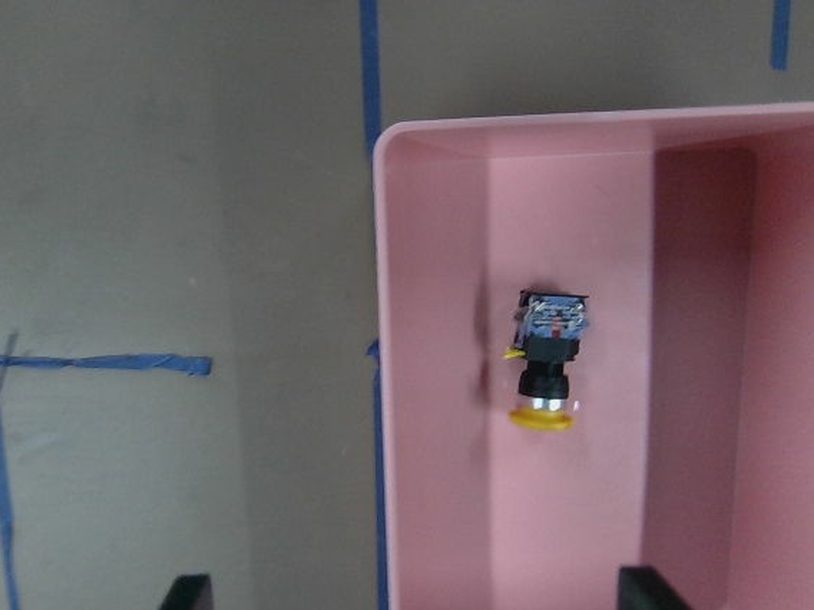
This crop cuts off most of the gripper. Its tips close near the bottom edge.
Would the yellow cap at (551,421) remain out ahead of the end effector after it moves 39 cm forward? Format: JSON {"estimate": false}
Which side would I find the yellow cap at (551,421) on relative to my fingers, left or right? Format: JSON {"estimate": "right"}
